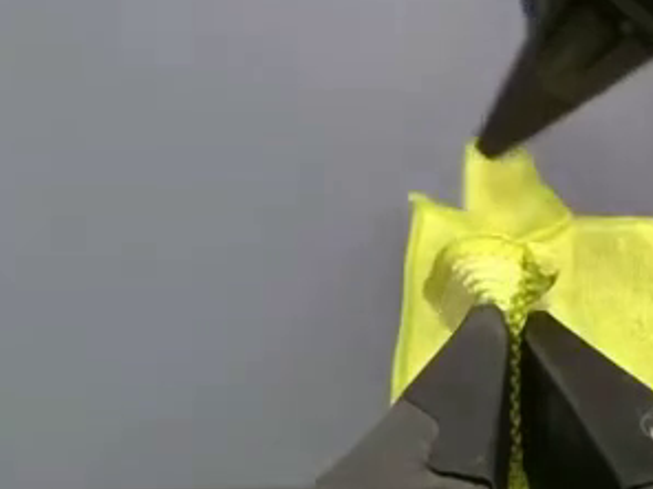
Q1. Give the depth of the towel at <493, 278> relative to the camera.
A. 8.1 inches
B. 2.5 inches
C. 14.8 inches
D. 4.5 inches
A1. D

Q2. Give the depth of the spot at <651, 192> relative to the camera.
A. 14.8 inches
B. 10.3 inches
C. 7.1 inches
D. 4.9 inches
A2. A

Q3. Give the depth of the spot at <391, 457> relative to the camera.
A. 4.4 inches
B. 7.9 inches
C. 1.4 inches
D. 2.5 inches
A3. D

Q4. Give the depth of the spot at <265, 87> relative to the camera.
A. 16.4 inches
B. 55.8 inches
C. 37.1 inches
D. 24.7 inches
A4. A

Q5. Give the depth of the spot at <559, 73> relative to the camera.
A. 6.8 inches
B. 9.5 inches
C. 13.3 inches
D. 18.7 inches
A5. B

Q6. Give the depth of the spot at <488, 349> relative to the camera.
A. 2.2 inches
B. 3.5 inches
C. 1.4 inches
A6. B

